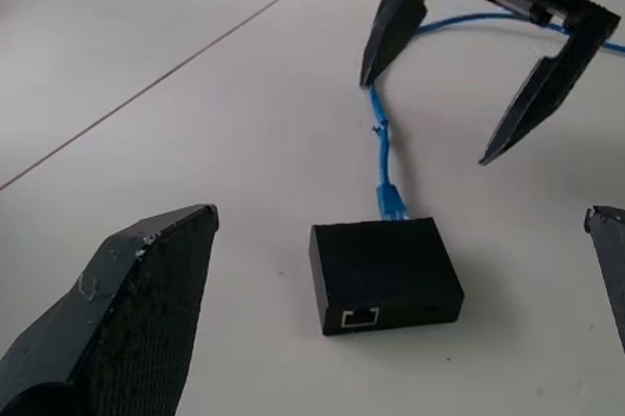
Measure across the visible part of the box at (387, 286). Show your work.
Real span ≈ 4.6 cm
Opposite edges: (380, 221), (392, 328)
Span in the image = √((392 - 380)² + (328 - 221)²) = 108 px
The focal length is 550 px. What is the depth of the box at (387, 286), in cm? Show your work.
Distance = focal length × real span / span in the image = 550 × 4.6 / 108 = 23.4 cm
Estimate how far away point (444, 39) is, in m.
0.43
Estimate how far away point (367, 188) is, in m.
0.29
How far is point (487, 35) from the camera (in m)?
0.44
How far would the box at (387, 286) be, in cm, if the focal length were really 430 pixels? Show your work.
Distance = focal length × real span / span in the image = 430 × 4.6 / 108 = 18.3 cm
